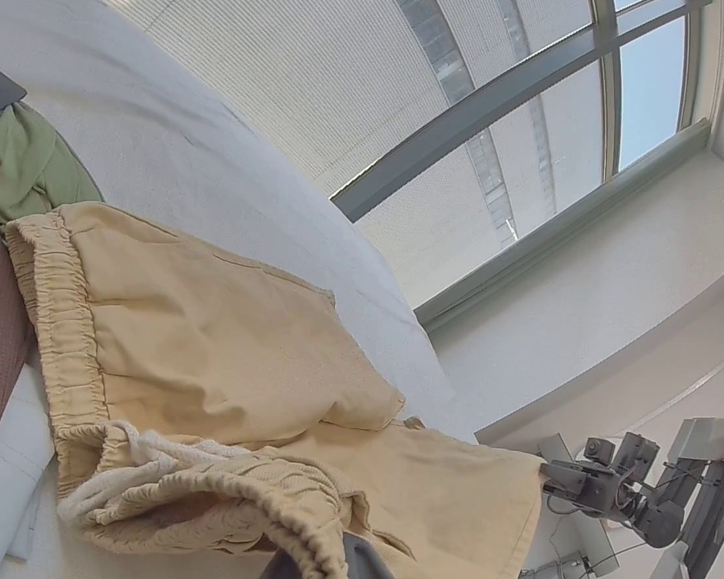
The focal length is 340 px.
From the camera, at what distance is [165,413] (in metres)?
0.156

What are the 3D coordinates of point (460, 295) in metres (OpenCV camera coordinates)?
(0.617, 0.028, 2.137)

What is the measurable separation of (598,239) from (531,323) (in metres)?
0.717

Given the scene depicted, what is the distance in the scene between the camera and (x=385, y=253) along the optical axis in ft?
5.970

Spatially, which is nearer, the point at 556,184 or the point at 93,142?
the point at 93,142

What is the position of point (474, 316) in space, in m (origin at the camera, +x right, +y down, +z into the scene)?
(0.740, 0.159, 2.215)

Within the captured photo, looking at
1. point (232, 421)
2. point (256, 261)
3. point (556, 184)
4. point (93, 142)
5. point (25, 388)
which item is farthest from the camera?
point (556, 184)

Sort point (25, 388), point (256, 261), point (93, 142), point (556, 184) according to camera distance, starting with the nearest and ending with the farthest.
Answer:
point (25, 388) < point (93, 142) < point (256, 261) < point (556, 184)

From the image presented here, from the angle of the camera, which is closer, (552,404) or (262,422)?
(262,422)

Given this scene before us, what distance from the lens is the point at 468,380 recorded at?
2.096 metres

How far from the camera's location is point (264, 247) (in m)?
0.476

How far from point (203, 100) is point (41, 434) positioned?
32.63 inches

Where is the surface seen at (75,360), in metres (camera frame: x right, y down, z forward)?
(-0.136, 0.028, 0.125)

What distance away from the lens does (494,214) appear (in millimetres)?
1943

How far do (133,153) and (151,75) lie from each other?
345 millimetres

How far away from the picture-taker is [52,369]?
0.378ft

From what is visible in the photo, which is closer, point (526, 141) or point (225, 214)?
point (225, 214)

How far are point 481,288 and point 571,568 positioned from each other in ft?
6.378

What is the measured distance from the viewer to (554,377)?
1892mm

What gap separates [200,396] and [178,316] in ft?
0.174

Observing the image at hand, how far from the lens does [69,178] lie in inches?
7.13

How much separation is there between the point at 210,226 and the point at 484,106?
4.656 feet

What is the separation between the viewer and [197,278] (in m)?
0.251
